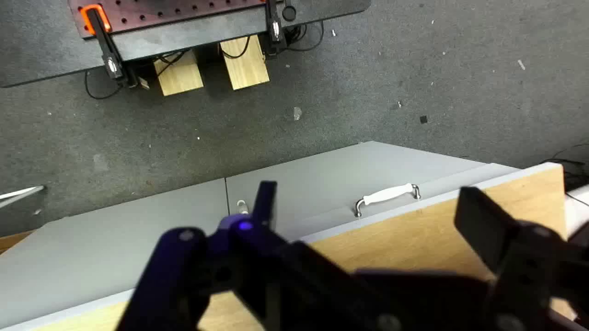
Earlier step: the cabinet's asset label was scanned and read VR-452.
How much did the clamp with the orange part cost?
Can't tell from the photo.
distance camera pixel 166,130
4.5 feet
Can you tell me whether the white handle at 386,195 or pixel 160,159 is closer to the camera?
The white handle at 386,195
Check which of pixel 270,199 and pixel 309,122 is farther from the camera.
Pixel 309,122
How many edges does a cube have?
12 edges
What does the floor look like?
Grey, with scattered bits of debris.
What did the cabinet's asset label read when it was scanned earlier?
VR-452
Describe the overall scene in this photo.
The camera looks down past a dark gripper at a grey cabinet front with a handle and a light wooden edge. Beyond it is a grey floor with small bits of debris. At the top is a dark table with clamps on its edge, with cables and pieces of light wood beneath it.
